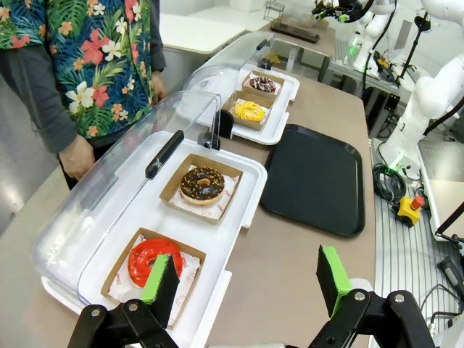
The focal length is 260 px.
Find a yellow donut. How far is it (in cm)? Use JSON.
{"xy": [245, 110], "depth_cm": 73.6}
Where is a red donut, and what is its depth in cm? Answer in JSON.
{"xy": [142, 257], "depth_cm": 40.2}
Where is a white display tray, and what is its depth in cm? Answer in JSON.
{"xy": [213, 238], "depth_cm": 48.4}
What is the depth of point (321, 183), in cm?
63.1
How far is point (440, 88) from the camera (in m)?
0.62
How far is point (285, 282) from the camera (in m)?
0.45
